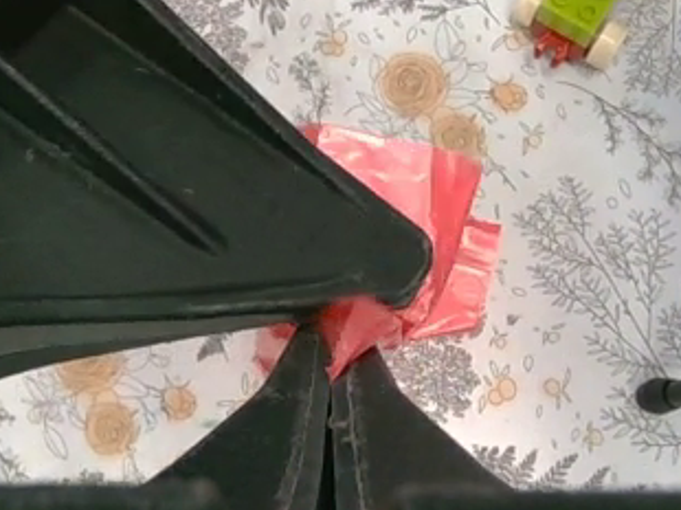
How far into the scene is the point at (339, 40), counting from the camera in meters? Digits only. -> 0.50
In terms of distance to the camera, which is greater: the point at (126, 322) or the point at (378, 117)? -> point at (378, 117)
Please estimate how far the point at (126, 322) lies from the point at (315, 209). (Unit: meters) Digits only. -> 0.03
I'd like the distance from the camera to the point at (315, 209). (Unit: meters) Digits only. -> 0.14
